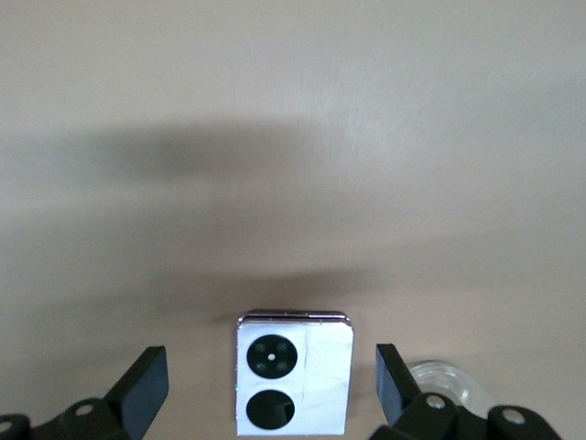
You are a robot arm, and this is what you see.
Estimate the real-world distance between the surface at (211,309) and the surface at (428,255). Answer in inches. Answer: About 5.8 inches
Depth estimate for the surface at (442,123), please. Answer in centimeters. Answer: About 21.4 centimeters
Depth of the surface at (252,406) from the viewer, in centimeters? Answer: About 23.0 centimeters
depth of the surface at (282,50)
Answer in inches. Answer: About 7.9 inches
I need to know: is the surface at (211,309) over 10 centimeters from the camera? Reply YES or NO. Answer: YES
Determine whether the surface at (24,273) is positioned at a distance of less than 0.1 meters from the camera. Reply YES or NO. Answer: NO
